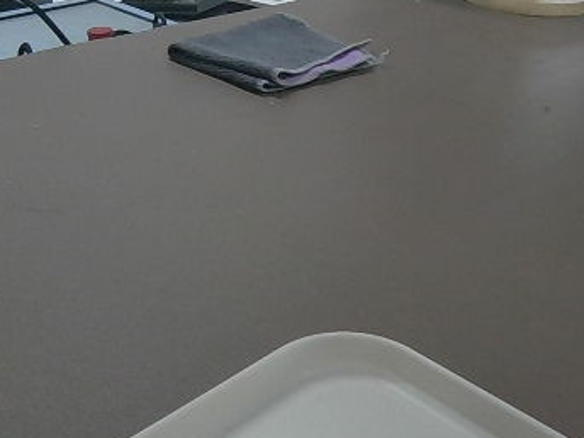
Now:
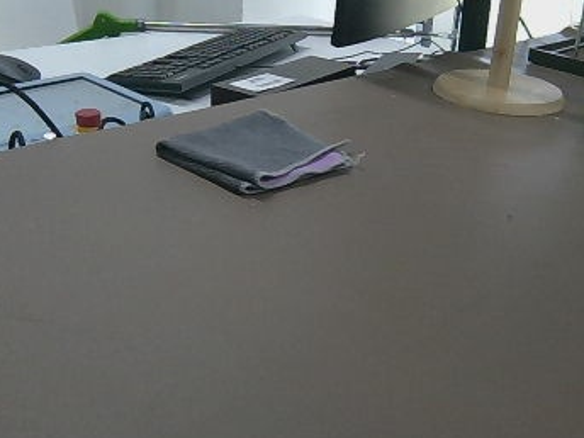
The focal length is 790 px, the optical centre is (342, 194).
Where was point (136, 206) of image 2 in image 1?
[147, 104]
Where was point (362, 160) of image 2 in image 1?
[386, 58]
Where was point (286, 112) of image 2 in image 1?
[305, 16]
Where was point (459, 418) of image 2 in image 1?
[496, 296]
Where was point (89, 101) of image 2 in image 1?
[102, 21]
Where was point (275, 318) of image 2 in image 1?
[295, 204]
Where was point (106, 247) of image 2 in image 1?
[115, 141]
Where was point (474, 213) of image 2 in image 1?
[506, 105]
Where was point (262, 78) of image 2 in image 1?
out of view
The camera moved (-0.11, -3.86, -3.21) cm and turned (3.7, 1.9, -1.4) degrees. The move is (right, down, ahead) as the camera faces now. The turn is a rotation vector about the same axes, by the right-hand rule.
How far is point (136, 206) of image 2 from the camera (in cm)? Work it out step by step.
In image 1: (147, 104)
Lens distortion: small
Corrected for the turn = (147, 104) rotated by (-3.7, -1.9, 1.4) degrees = (122, 150)
Shift in y = 150 − 206 = -56 px
Pixels from centre = 150 − 194 = -44 px
Depth = (focal length × move down − pixels from centre × move ahead) / shift = (790 × (-3.86) − (-44) × (-3.21)) / (-56) = (-3049.4 − 141.24) / (-56) = -3190.64 / (-56) = 57.0 cm
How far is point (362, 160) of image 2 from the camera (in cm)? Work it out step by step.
In image 1: (386, 58)
Lens distortion: small
Corrected for the turn = (386, 58) rotated by (-3.7, -1.9, 1.4) degrees = (362, 111)
Shift in y = 111 − 160 = -49 px
Pixels from centre = 111 − 194 = -83 px
Depth = (focal length × move down − pixels from centre × move ahead) / shift = (790 × (-3.86) − (-83) × (-3.21)) / (-49) = (-3049.4 − 266.43) / (-49) = -3315.83 / (-49) = 67.7 cm
